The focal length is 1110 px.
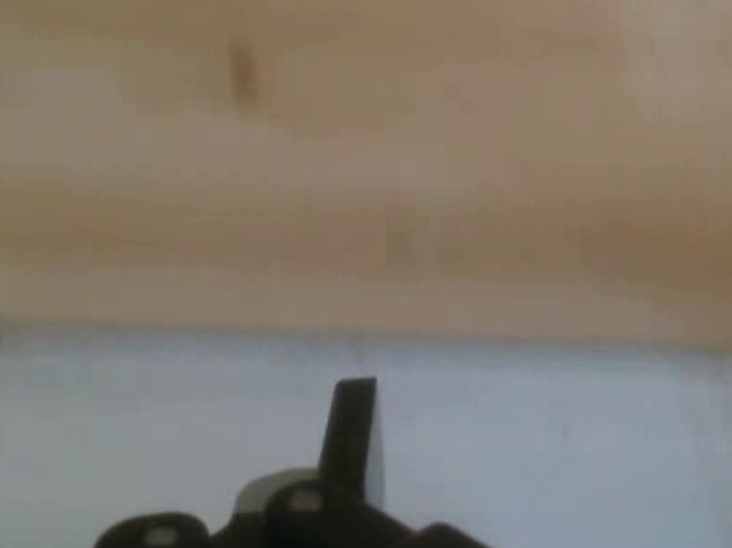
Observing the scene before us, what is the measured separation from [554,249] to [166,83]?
137 mm

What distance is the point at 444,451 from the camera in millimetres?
352

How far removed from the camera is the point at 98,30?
14.17 inches

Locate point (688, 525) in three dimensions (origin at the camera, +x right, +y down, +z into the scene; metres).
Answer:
(0.102, 0.079, 0.354)

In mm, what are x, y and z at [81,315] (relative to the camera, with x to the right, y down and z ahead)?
(-87, 13, 350)

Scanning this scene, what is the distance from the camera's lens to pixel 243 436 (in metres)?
0.35

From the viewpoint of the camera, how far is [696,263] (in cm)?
36.3

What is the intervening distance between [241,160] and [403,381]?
8.8 centimetres

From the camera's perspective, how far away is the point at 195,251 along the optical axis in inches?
13.93

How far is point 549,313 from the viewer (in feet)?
1.18

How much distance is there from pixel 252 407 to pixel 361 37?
12.5 centimetres

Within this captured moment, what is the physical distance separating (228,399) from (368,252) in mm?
63

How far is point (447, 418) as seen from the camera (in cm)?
35.3

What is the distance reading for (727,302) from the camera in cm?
36.3

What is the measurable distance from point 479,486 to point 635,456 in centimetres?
5.1

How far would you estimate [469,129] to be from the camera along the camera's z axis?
14.33 inches

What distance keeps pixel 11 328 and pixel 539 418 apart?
0.17 meters

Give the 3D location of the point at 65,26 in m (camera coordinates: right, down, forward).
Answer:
(-0.096, -0.080, 0.359)
